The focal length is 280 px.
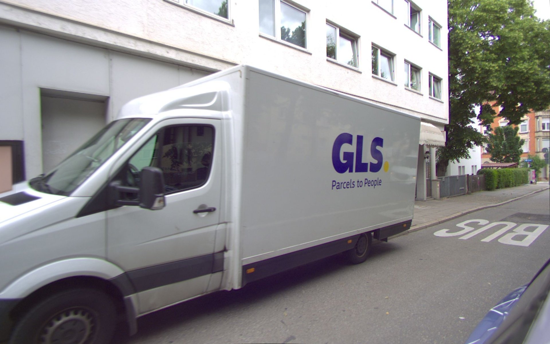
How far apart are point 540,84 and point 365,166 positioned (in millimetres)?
20313

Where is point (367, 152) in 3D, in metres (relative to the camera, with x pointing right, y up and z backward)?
(1.59, 0.26, -4.68)

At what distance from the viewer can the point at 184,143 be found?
110 inches

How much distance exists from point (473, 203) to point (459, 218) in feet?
13.7

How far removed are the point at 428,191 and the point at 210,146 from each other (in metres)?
14.3

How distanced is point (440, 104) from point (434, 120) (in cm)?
107

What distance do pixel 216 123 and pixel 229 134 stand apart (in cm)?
18

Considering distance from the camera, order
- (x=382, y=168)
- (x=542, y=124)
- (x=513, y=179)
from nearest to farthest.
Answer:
1. (x=382, y=168)
2. (x=513, y=179)
3. (x=542, y=124)

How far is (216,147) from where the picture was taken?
10.0 feet

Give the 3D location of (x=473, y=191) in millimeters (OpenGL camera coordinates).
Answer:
(14499, -1534, -20366)

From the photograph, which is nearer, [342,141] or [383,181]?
[342,141]

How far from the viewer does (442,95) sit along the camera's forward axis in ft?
51.6

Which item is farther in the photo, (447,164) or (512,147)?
(512,147)

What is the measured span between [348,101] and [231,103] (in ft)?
6.36

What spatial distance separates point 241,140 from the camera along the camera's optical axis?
3.09 meters

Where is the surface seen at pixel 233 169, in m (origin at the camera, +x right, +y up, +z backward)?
(-0.42, -0.01, -3.17)

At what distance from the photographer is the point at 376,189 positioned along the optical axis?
4.94 m

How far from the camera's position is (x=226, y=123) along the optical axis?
3.19 m

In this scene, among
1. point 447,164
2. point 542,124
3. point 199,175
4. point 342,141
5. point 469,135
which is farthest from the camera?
point 542,124

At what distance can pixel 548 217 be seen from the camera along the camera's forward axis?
976 centimetres

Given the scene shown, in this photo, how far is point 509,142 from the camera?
119ft

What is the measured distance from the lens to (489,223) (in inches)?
345

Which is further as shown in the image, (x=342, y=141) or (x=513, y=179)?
(x=513, y=179)
